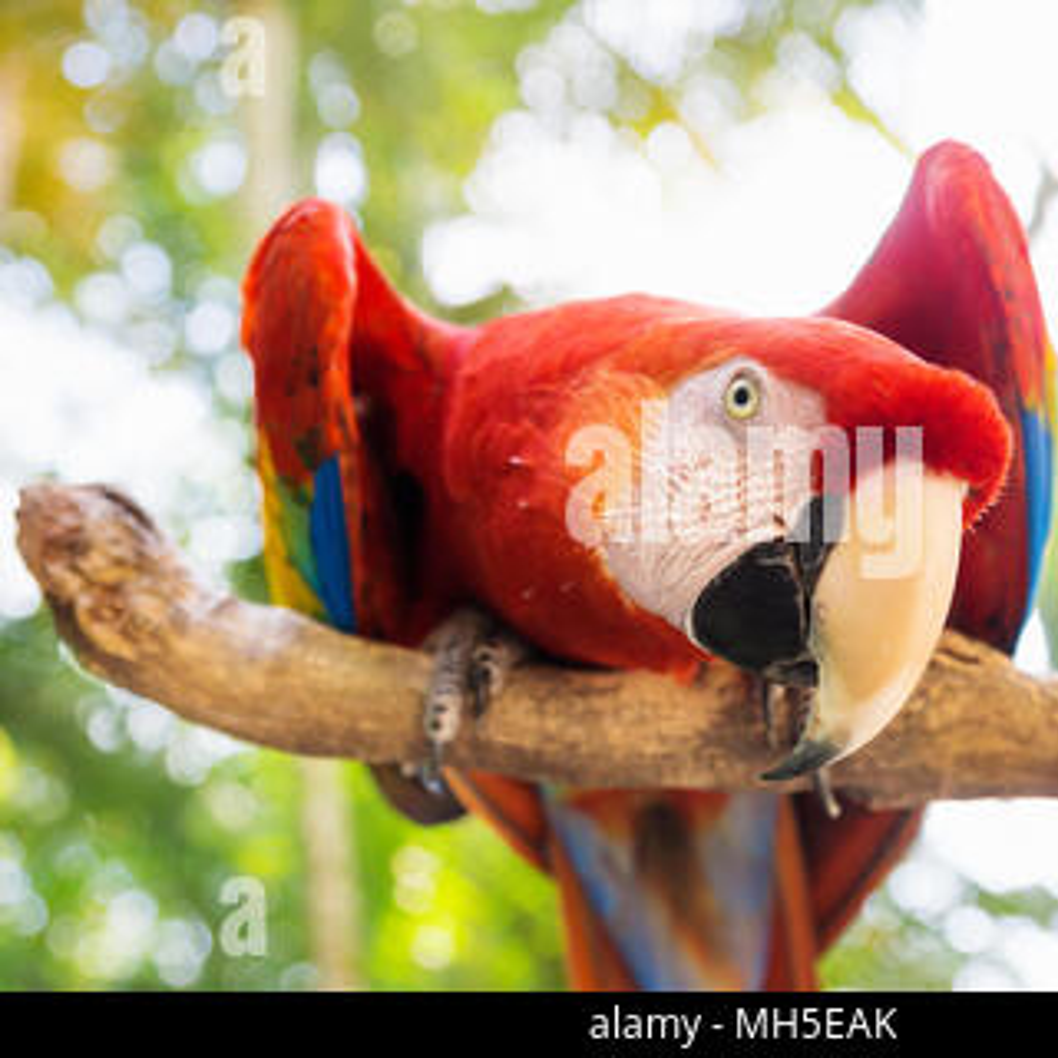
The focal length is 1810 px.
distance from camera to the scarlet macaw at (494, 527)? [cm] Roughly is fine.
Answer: Approx. 42 cm.
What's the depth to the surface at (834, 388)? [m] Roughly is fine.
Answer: Approx. 0.36 m.
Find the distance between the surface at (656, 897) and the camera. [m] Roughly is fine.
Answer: Approx. 0.48 m.
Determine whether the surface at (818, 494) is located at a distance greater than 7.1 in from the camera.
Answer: Yes.
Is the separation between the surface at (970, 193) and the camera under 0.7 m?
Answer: Yes.
